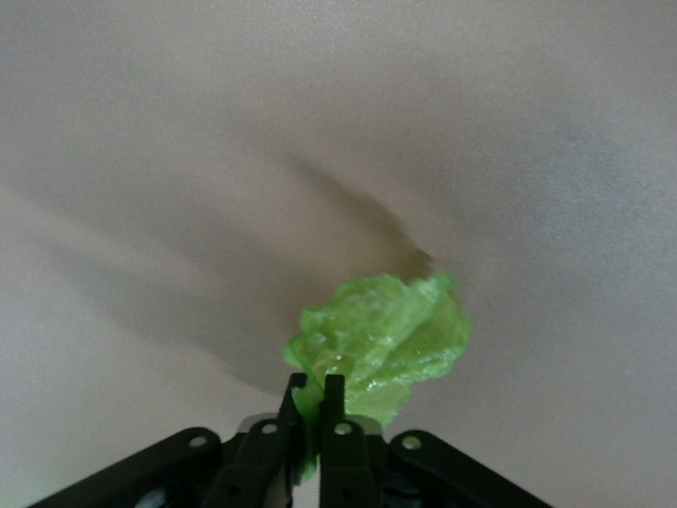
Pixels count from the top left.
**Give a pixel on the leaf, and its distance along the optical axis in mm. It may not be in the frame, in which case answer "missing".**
[387, 345], 165 millimeters

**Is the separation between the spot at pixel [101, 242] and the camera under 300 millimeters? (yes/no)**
Yes.

